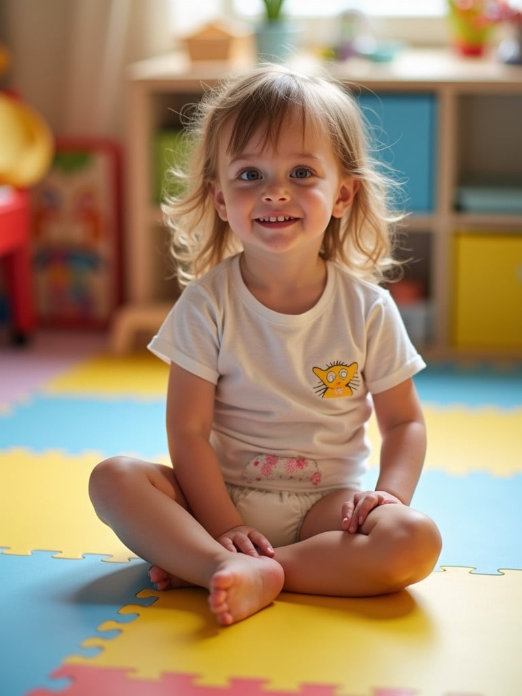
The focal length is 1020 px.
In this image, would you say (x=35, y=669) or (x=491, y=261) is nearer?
(x=35, y=669)

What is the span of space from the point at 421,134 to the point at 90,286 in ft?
2.89

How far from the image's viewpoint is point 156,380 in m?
2.02

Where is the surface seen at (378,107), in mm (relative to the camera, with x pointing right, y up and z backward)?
(247, 504, -2129)

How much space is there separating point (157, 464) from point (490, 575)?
0.39 metres

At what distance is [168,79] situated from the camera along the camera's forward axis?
2.15 meters

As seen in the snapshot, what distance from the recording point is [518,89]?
2062 millimetres

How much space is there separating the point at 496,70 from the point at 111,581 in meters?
1.50

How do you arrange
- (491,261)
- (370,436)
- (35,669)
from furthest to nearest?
1. (491,261)
2. (370,436)
3. (35,669)

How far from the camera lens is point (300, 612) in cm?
103

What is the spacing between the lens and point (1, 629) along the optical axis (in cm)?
100

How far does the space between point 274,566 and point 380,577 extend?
11 cm

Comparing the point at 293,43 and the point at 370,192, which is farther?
the point at 293,43

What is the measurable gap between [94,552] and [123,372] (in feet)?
3.00

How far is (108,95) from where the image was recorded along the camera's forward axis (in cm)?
248

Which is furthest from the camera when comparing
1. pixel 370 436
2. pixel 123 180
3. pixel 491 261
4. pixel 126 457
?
pixel 123 180

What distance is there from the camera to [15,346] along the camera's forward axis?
2293 millimetres

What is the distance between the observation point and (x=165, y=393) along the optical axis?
76.1 inches

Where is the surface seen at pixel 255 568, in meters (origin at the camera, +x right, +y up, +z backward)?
(-0.01, -0.22, -1.03)

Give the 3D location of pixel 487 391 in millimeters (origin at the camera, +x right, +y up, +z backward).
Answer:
(431, -83, -1938)

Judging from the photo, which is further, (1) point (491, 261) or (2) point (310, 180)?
(1) point (491, 261)

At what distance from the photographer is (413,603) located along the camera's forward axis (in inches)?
41.7

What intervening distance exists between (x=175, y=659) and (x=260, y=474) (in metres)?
0.29
